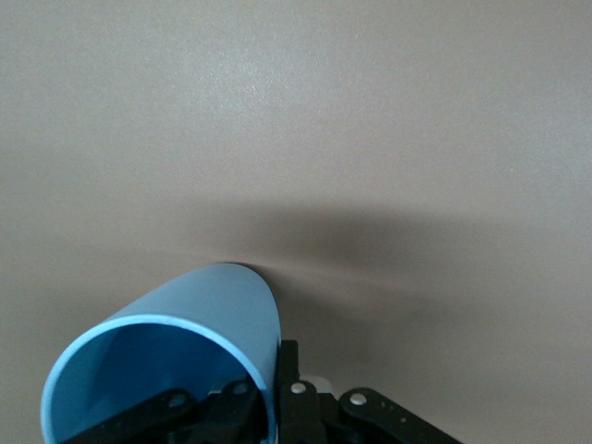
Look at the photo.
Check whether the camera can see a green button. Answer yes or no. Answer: no
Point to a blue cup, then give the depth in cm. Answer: 176,342, 19.9 cm
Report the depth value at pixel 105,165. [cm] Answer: 20.2
